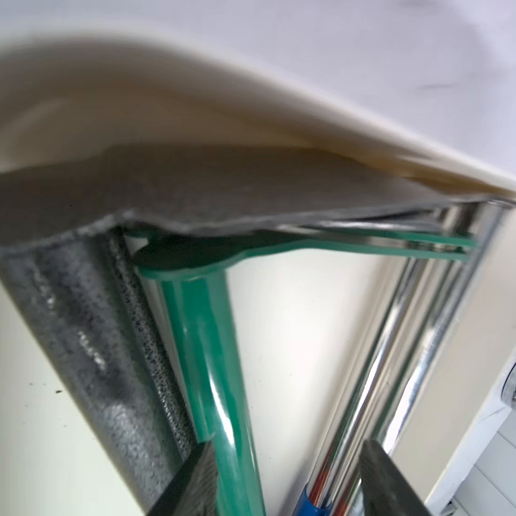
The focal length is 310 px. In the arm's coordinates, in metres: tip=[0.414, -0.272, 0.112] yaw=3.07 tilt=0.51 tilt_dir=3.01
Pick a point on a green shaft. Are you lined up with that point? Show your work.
Green shaft: at (228, 416)
Where the gripper would land: (230, 373)
Error right in the picture ≈ -0.004 m
Error up in the picture ≈ -0.017 m
Picture right, in the arm's axes = (cos(yaw), sin(yaw)) = (cos(3.07), sin(3.07)) = (-0.997, 0.072)
Picture up, in the arm's axes = (-sin(yaw), cos(yaw)) = (-0.072, -0.997)
Move = error right × picture right + error up × picture up = -0.004 × (-0.997, 0.072) + (-0.017) × (-0.072, -0.997) = (0.005, 0.017) m
Target = tip + move = (0.414, -0.272) + (0.005, 0.017) = (0.419, -0.255) m
Distance to move = √(0.005² + 0.017²) = 0.018 m
Lined up (within 0.02 m)? 0.018 < 0.02, so yes
